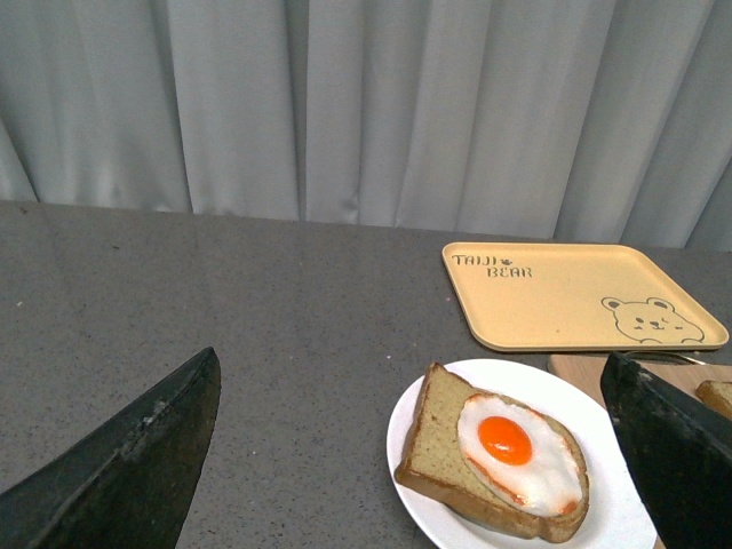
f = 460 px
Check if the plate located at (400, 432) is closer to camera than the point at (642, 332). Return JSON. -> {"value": true}
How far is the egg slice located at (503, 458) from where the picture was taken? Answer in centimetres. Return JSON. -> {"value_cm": 33.6}
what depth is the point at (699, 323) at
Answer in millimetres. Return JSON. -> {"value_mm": 565}
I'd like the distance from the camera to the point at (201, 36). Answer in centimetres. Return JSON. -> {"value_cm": 59.0}
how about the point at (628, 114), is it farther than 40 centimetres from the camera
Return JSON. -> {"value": true}
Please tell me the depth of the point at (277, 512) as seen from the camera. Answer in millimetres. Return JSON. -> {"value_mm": 332}
